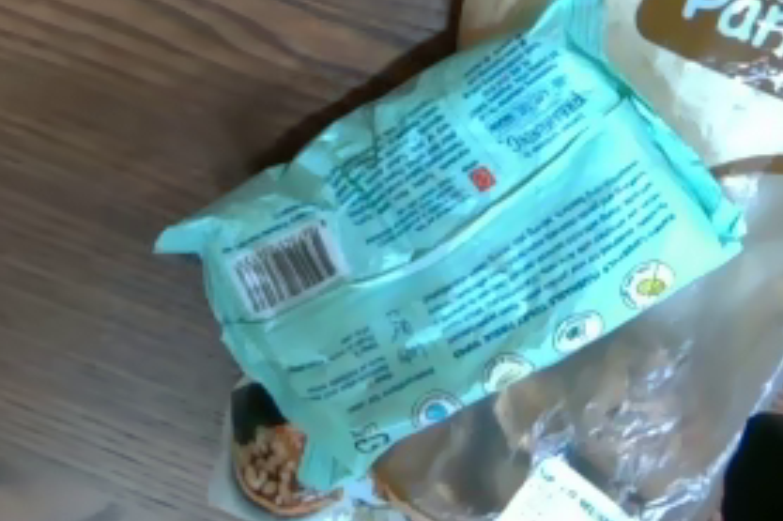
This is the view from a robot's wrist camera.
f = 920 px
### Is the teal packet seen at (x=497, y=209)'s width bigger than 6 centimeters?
yes

